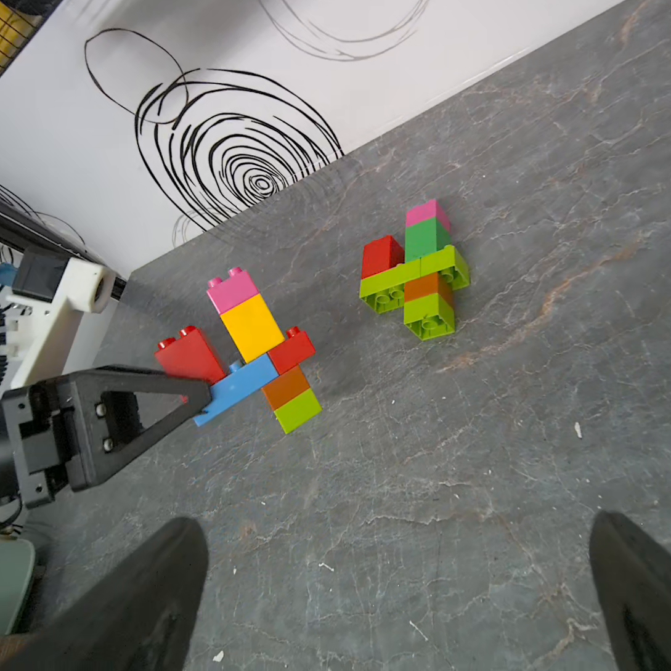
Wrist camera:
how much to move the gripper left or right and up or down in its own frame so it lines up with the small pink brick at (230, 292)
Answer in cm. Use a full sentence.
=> Aligning the claw with the small pink brick at (230, 292) in gripper coordinates takes 12.6 cm left and 4.4 cm down.
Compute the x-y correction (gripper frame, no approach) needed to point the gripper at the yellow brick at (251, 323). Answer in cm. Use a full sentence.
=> The in-plane displacement from the gripper axis to the yellow brick at (251, 323) amounts to 11.0 cm left and 6.2 cm down.
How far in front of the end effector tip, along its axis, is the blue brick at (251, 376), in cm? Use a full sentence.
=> The blue brick at (251, 376) lies ahead of the gripper tips, along the gripper axis, by 18.0 cm.
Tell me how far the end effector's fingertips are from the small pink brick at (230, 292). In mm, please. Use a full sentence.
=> Right now, the small pink brick at (230, 292) is 251 mm from the gripper tips.
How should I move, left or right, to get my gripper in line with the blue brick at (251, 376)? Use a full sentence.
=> Relative to the gripper, the blue brick at (251, 376) is on the left.
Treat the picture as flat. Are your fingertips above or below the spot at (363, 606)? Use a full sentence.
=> In the picture, the fingertips are above the spot at (363, 606).
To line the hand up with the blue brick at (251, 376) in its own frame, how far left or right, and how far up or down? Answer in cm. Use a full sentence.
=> The sideways and vertical offset from the gripper's axis to the blue brick at (251, 376) is 10.7 cm left and 9.2 cm down.
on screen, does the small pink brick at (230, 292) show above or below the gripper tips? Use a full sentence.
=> The small pink brick at (230, 292) appears above the gripper tips in the image.
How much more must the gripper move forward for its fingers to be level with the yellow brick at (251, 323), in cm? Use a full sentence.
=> Along the tool axis, the yellow brick at (251, 323) sits beyond the tool tip by 20.1 cm.
